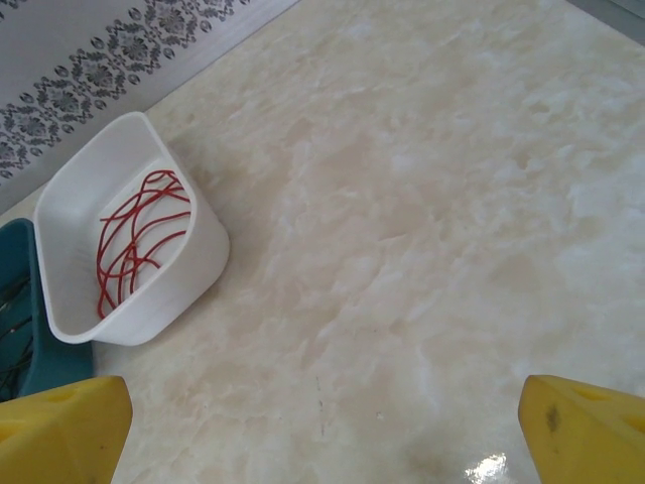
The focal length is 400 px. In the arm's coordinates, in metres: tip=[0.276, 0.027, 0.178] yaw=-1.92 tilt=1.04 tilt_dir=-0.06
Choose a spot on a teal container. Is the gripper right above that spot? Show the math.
Teal container: at (58, 363)
Going straight down, the gripper lands at: (451, 439)
Gap right in the image ~ -0.301 m
Gap up in the image ~ 0.064 m
Image right, in the arm's axes = (cos(yaw), sin(yaw)) = (cos(-1.92), sin(-1.92)) = (-0.342, -0.940)
Image up, in the arm's axes = (-sin(yaw), cos(yaw)) = (0.940, -0.342)
Move = gap right * image right + gap up * image up = -0.301 * (-0.342, -0.940) + 0.064 * (0.940, -0.342) = (0.163, 0.261) m
New position = tip + move = (0.276, 0.027) + (0.163, 0.261) = (0.439, 0.288) m
Distance to move = sqrt(0.163**2 + 0.261**2) = 0.308 m
Lined up (within 0.02 m)? 0.308 >= 0.02, so no
